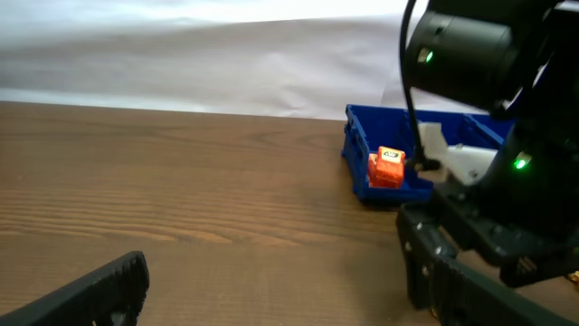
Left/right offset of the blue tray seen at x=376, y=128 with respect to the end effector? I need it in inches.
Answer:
Right: 5.2 inches
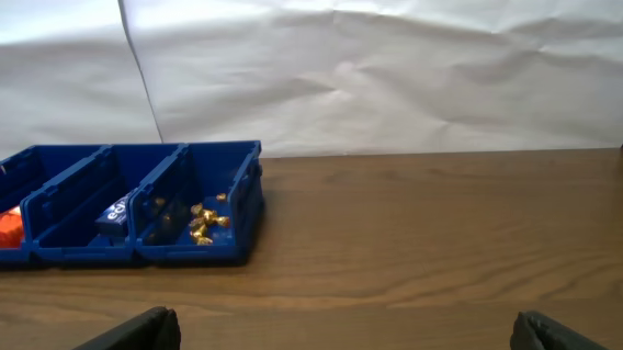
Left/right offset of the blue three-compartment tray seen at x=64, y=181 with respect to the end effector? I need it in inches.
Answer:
Left: 11.9 inches
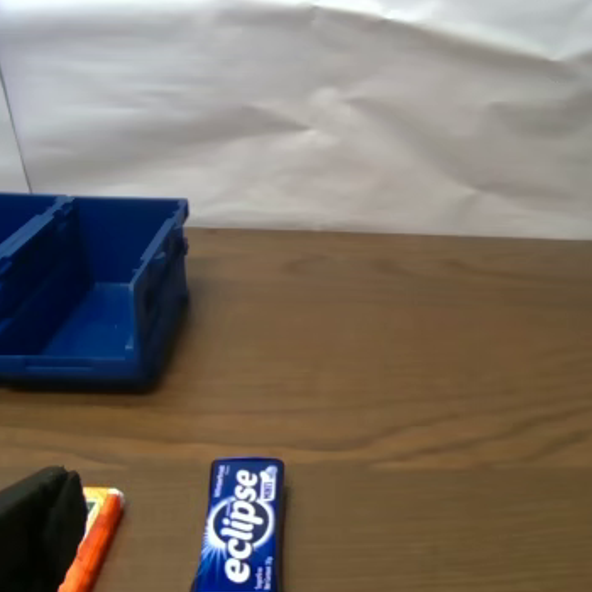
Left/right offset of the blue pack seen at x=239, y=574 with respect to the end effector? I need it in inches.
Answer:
Left: 1.9 inches
